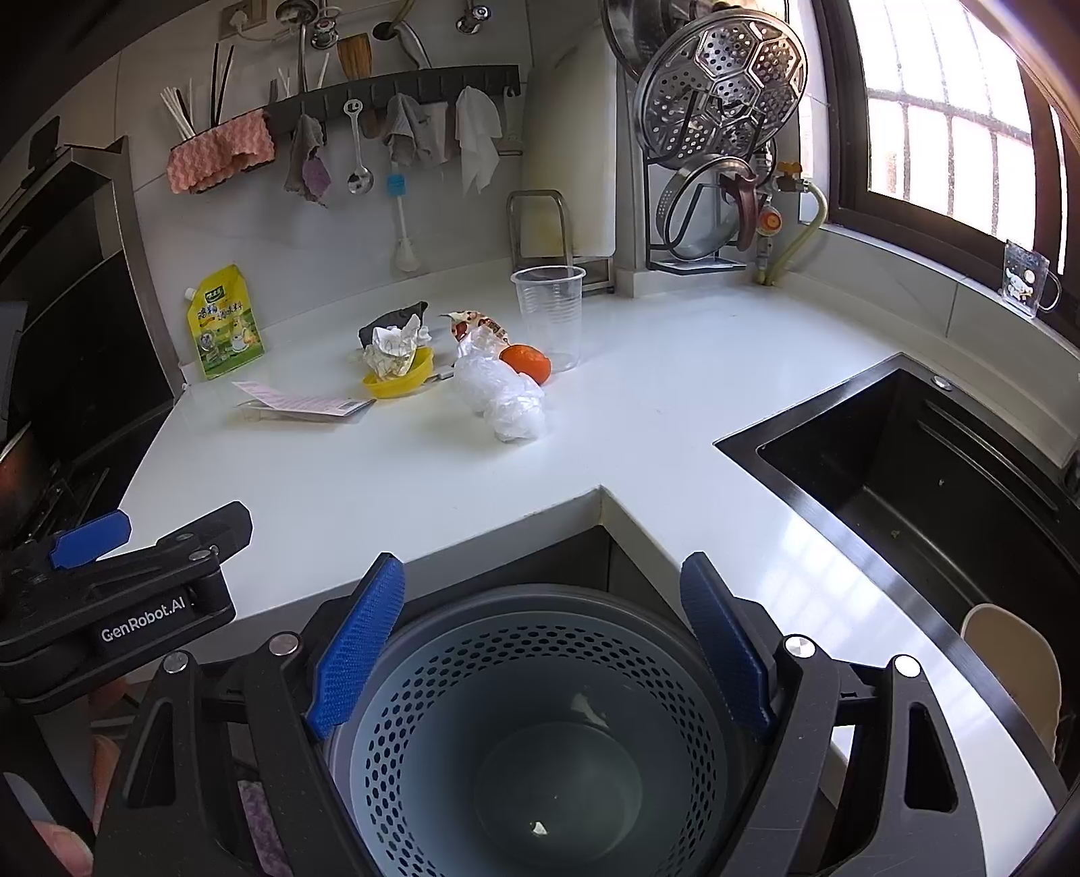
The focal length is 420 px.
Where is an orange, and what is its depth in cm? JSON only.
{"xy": [527, 360], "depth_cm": 35.7}
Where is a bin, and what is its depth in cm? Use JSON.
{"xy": [540, 735], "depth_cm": 39.2}
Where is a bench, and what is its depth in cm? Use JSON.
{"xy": [379, 486], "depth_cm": 28.6}
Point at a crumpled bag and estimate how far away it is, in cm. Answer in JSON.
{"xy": [503, 399], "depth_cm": 29.9}
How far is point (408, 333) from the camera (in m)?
0.41
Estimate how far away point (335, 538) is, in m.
0.25
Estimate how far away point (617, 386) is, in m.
0.37
